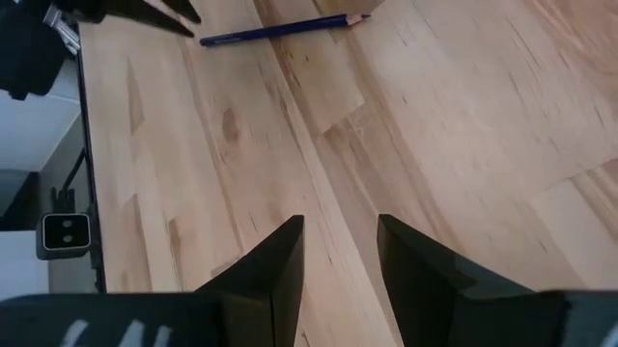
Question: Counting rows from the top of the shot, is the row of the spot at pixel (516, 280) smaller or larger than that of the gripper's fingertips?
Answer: Larger

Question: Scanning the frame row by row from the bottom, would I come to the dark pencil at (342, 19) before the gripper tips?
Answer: No

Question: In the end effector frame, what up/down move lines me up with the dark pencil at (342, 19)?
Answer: Up by 0.079 m

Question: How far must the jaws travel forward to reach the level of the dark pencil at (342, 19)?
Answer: ~0.133 m

